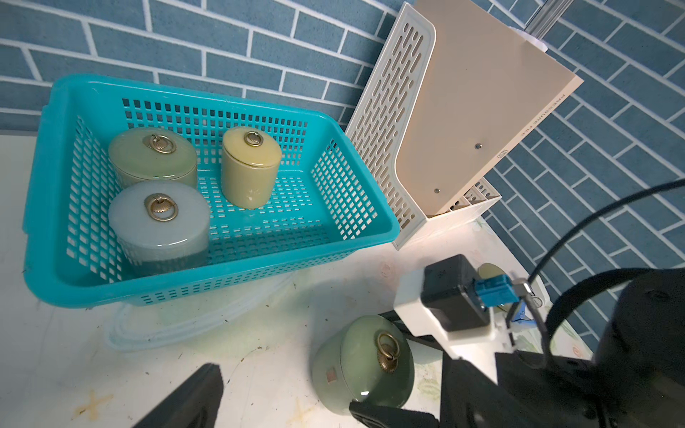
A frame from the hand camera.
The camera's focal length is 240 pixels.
With columns numbered from the right edge, is the column shift that would bring the pale green canister near (153, 156) to the centre negative or positive?
Options: positive | negative
=> negative
Someone ordered these by distance from the lens, farthest first: the taller yellow canister near (250, 167), then the grey-white canister near (159, 222). Is that wrong or correct?
Options: correct | wrong
=> correct
Where should a highlight box go to cover the pale green canister near (153, 156), left or right?
Options: left | right
=> left
